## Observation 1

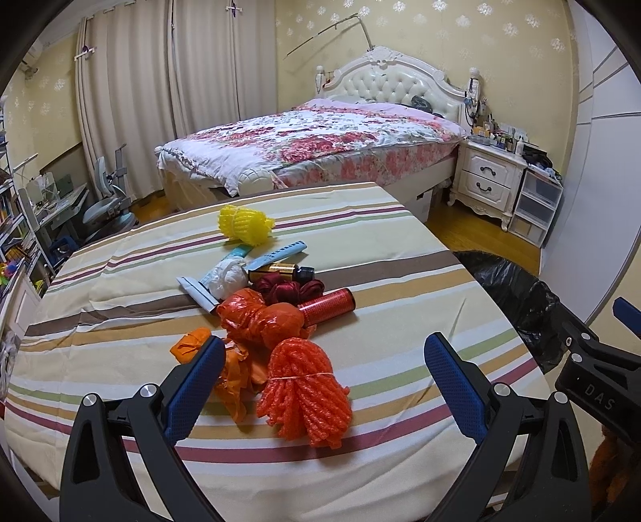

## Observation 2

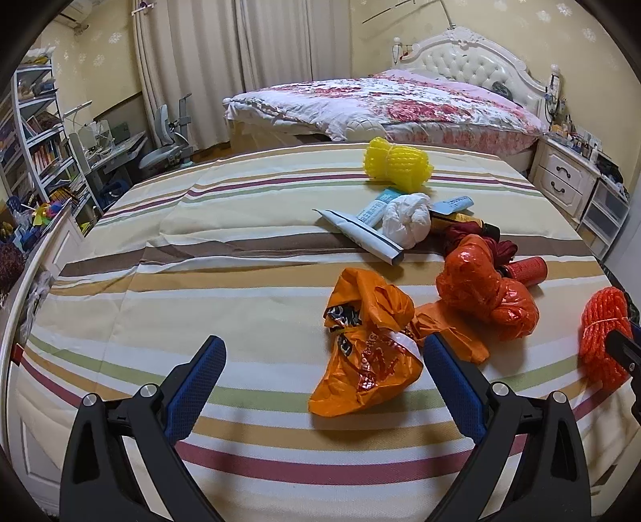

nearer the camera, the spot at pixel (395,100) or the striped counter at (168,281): The striped counter at (168,281)
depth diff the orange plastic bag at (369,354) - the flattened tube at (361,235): -79 millimetres
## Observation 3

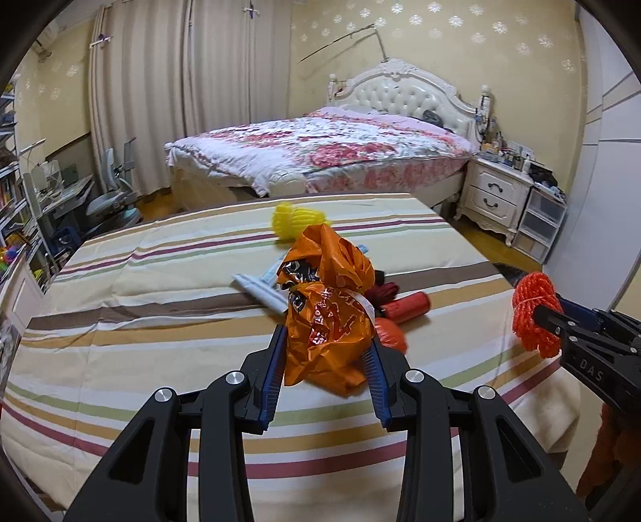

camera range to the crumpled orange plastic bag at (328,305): 110 millimetres
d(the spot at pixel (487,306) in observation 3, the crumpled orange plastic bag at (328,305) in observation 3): 230 millimetres
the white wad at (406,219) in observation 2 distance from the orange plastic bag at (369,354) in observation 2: 113 millimetres
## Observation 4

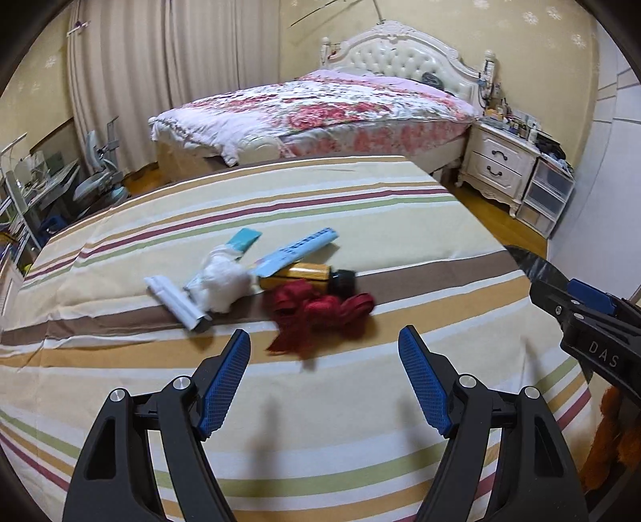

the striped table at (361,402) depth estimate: 130 millimetres
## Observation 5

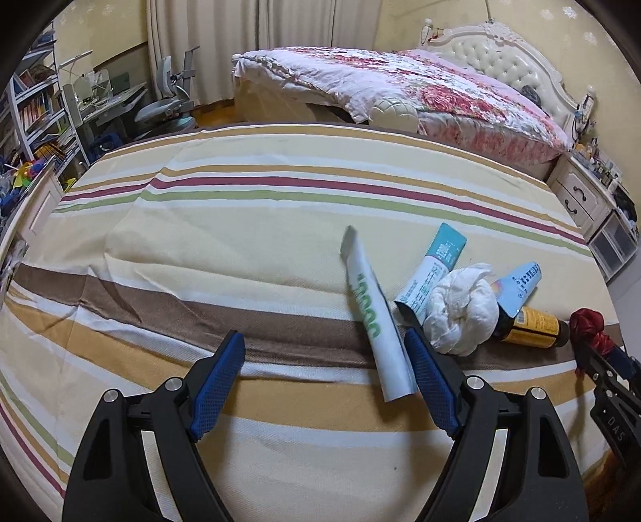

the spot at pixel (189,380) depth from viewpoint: 73 millimetres
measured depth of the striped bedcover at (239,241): 155 millimetres
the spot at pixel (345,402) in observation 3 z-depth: 168 millimetres
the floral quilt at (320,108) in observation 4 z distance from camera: 629 millimetres
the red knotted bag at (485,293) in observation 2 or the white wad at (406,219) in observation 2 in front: The red knotted bag
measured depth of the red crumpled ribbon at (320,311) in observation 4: 146 millimetres
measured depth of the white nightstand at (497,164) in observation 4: 1274 millimetres
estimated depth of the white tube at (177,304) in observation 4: 157 millimetres
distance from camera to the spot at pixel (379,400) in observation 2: 100 millimetres
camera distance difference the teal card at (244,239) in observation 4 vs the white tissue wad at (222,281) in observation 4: 71 millimetres
